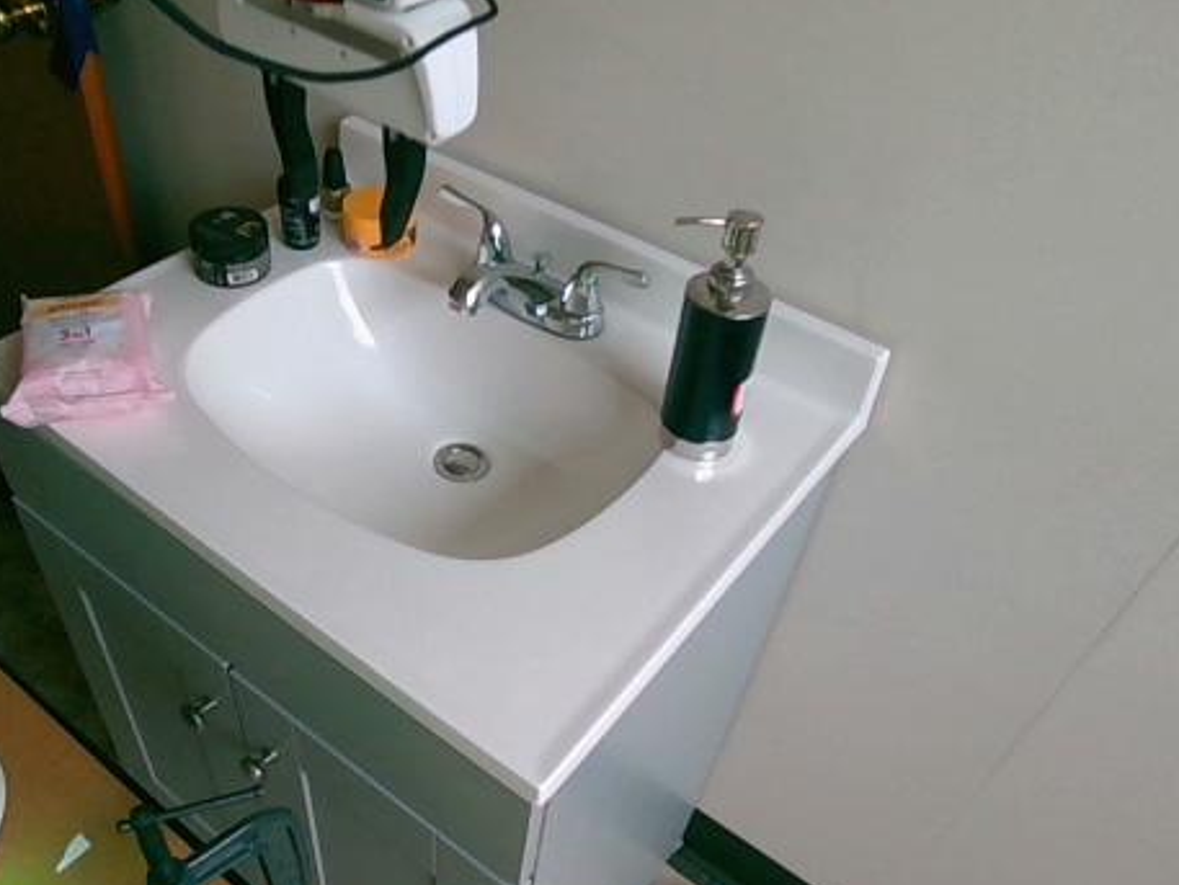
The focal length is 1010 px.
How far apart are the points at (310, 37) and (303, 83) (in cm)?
6.4
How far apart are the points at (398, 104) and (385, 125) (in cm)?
2.9
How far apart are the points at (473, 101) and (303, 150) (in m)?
0.161
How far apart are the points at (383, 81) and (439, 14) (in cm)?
5.6
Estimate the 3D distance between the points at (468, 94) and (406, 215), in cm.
11.1
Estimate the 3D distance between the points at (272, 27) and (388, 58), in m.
0.099
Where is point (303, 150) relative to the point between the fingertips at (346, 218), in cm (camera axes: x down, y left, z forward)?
-4.4, 2.9, -1.0
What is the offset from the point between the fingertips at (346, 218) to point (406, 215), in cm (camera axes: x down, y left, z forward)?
0.7, -4.4, -3.1
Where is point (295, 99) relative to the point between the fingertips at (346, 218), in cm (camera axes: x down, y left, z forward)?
-6.8, 2.9, -3.9
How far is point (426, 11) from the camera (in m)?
0.551
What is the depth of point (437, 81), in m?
0.567
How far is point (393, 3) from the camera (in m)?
0.540
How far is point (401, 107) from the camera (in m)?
0.596
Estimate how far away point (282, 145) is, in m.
0.700
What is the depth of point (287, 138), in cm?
69.2
